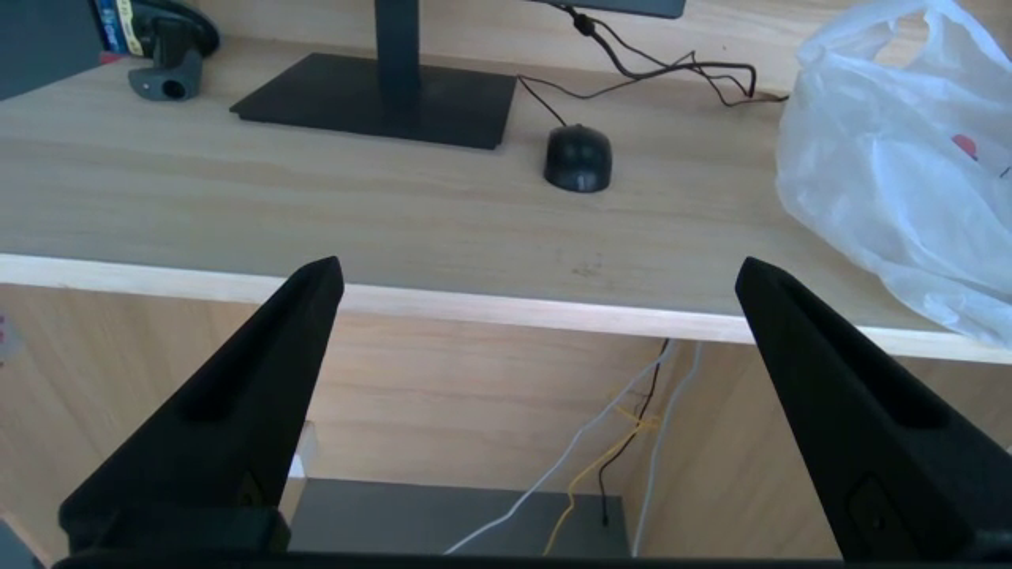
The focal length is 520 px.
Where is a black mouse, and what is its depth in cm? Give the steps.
Position in the image: (577, 163)
Edge pixels: (547, 158), (611, 158)
Span in the image = 611 − 547 = 64 px
Real span ≈ 4.9 cm
Distance from the camera = focal length × real span ÷ span in the image = 520 × 4.9 ÷ 64 = 39.8 cm
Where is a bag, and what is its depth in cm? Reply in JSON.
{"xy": [894, 149], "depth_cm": 29.5}
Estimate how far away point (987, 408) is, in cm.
40.6
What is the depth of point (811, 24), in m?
0.66
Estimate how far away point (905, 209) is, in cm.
29.3
